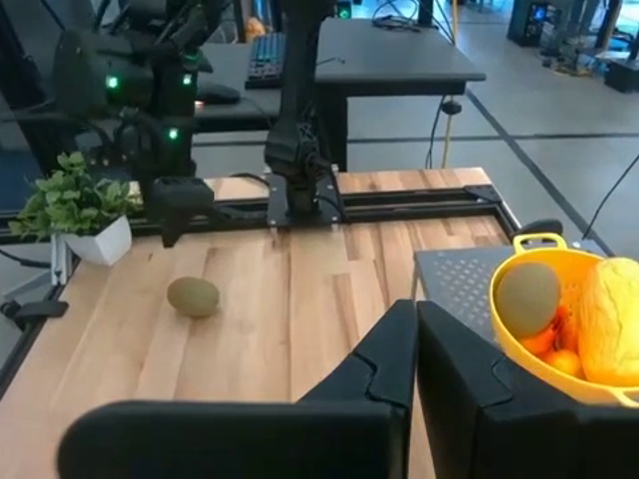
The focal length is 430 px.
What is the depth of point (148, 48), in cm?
41.5
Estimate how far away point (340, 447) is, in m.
0.035
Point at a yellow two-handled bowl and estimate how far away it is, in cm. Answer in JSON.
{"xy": [573, 261], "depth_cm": 40.7}
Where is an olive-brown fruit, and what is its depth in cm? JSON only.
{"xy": [191, 293], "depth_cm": 59.1}
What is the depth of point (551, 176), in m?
2.737
